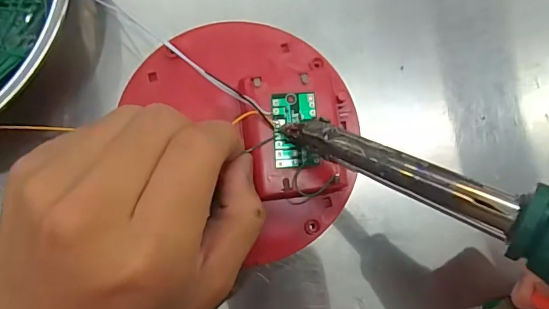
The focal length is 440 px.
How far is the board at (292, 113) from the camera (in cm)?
20.9
